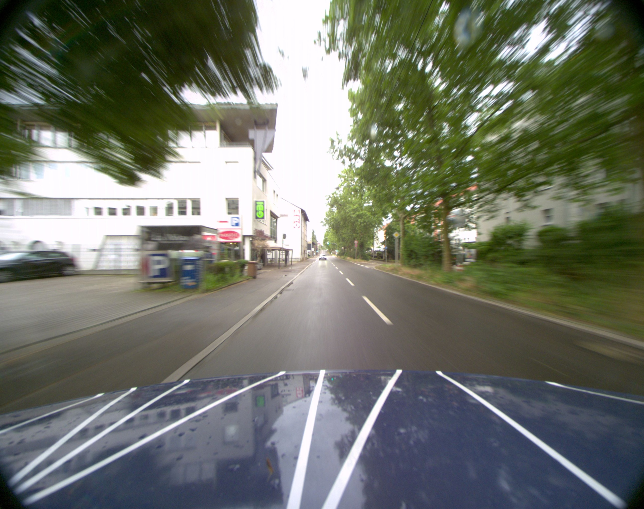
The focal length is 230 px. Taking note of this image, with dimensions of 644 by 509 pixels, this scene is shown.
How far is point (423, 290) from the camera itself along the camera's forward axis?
32.0ft

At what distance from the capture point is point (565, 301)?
5.62m

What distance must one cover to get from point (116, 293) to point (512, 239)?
22.8 meters

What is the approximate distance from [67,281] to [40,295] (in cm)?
374

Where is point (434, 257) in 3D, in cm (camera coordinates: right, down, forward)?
(661, 4, 1340)

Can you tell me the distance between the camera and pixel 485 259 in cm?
1757

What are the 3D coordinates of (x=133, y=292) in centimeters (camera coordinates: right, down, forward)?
(-749, 141, 891)

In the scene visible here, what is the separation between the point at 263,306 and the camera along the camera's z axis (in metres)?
7.42

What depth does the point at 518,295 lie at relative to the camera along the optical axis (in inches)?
255

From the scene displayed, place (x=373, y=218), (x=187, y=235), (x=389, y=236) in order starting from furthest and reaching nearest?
(x=389, y=236) > (x=373, y=218) > (x=187, y=235)

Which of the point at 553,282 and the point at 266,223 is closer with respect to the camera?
the point at 553,282

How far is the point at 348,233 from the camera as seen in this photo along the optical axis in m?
47.6

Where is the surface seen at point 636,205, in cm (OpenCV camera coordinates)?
(649, -107, 469)

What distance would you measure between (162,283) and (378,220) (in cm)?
3139

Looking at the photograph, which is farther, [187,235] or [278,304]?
[187,235]

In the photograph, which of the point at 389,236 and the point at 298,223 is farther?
the point at 298,223

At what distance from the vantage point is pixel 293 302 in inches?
313

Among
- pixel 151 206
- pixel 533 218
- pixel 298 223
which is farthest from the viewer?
pixel 298 223

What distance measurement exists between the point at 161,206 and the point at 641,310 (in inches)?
1025

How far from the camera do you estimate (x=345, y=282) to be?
41.9ft

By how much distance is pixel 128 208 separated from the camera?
24.3m

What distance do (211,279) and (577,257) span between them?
40.7ft

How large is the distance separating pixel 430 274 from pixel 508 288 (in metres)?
5.67
